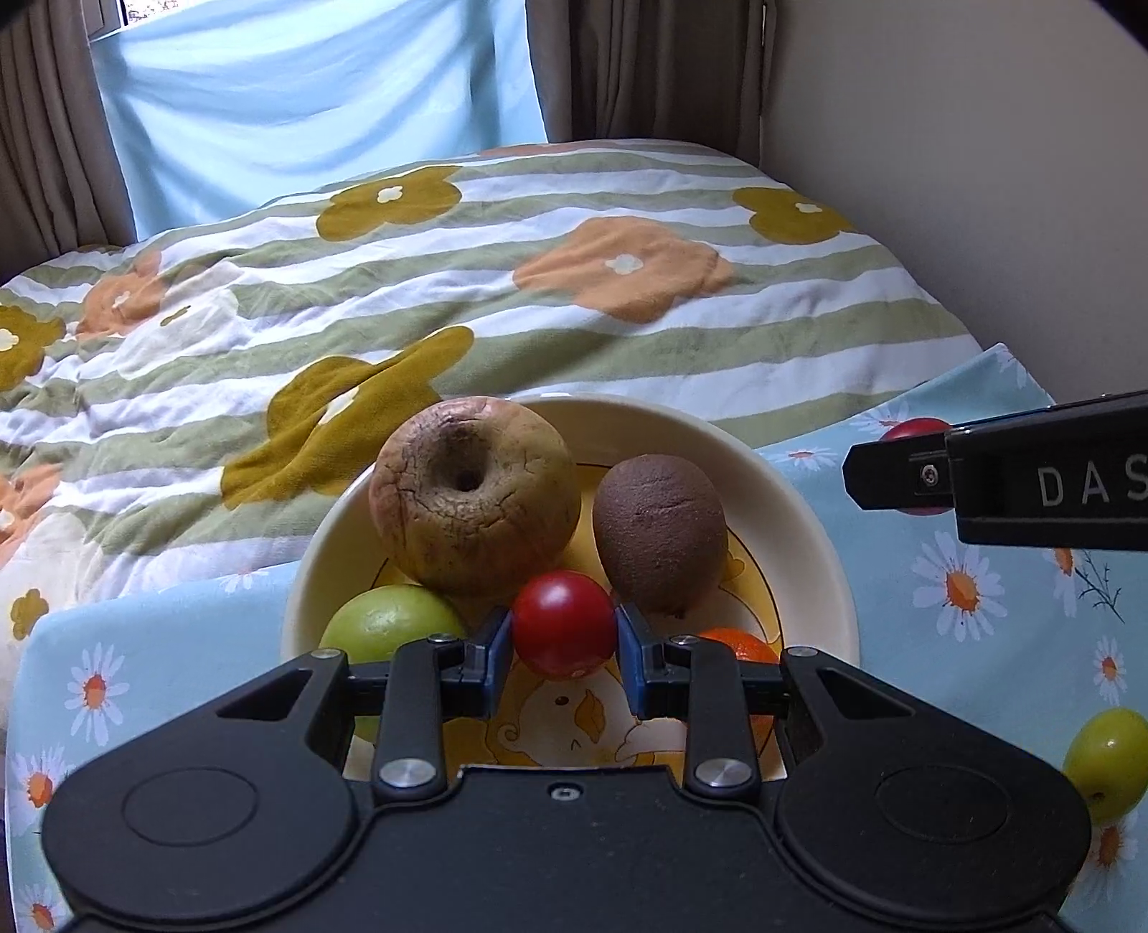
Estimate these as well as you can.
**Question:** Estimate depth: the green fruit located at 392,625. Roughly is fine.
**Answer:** 15 centimeters.

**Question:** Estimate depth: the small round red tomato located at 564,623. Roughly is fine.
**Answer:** 14 centimeters.

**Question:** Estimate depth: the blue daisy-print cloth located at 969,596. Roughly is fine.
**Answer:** 20 centimeters.

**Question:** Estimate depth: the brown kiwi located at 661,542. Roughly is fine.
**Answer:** 18 centimeters.

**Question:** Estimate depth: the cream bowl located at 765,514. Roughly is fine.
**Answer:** 20 centimeters.

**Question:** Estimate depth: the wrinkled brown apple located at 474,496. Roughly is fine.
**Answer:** 16 centimeters.

